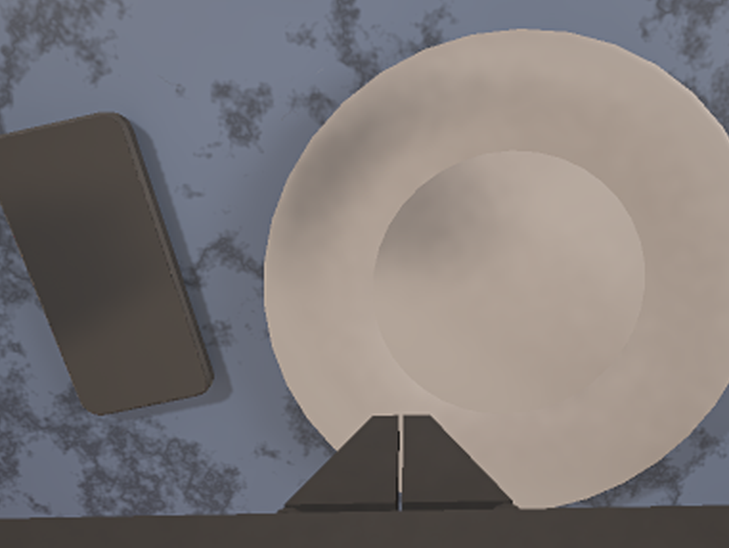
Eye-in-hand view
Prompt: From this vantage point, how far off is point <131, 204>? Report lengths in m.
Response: about 0.262 m

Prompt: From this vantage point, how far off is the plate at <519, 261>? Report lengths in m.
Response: about 0.260 m

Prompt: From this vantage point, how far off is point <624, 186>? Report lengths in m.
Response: about 0.246 m

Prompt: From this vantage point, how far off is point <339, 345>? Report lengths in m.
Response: about 0.270 m

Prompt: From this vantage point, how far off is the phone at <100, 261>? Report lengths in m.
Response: about 0.270 m

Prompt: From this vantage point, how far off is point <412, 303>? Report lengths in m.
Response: about 0.269 m

